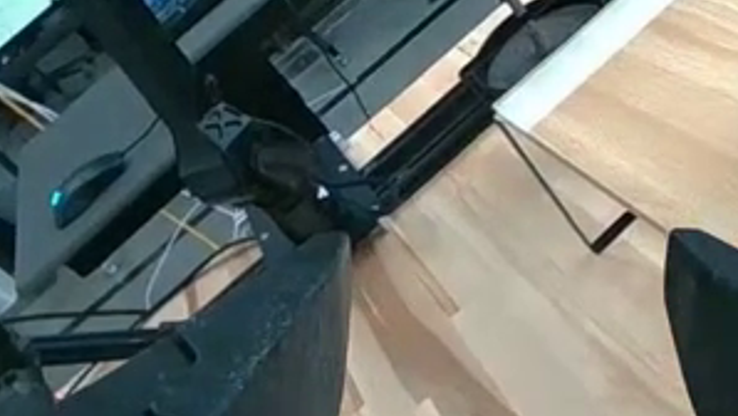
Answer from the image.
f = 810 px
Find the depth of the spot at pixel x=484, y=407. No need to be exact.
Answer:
Roughly 0.55 metres.
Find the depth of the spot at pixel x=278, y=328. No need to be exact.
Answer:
Roughly 0.08 metres.
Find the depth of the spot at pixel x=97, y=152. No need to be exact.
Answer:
Roughly 1.25 metres.
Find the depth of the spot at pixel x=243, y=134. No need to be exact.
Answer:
Roughly 0.70 metres.
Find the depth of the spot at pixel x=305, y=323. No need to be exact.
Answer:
Roughly 0.08 metres.
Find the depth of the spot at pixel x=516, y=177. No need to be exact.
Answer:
Roughly 0.70 metres.
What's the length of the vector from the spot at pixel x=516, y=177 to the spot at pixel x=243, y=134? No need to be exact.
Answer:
Best guess: 0.24 metres.
